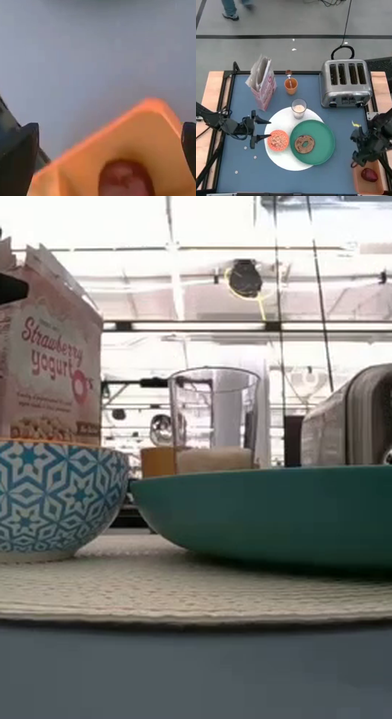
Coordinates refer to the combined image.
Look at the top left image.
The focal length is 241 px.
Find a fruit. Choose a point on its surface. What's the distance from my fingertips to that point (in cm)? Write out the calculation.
Where the fingertips would meet: at (110, 131), depth ≈ 10.9 cm
Fruit: at (126, 187), depth ≈ 25.0 cm
Ahead = object depth - fingertip depth = 25.0 - 10.9 = 14.1 cm
Right of the fingertips ≈ 3.1 cm
Down from the fingertips ≈ 8.3 cm
Distance = √(ahead² + right² + down²) = √(14.1² + 3.1² + 8.3²) = 16.7 cm
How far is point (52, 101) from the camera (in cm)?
31.5
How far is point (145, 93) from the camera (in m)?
0.269
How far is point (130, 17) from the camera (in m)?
0.254
